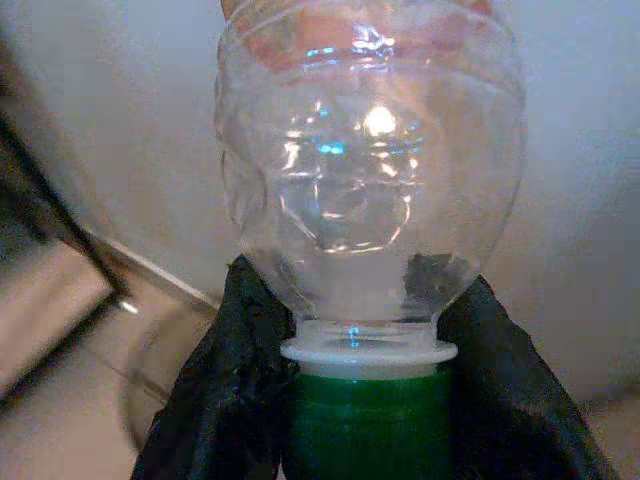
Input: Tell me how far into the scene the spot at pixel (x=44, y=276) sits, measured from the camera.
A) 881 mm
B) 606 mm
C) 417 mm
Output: A
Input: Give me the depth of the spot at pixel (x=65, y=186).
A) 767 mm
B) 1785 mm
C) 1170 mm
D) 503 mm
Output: A
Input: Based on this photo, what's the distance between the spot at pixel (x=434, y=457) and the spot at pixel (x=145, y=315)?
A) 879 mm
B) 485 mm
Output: A
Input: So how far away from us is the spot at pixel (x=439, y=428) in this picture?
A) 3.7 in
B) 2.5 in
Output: B
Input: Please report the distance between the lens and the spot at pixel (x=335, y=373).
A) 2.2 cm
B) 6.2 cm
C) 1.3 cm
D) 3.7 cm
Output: B
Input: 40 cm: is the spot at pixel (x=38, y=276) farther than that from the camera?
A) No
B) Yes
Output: B
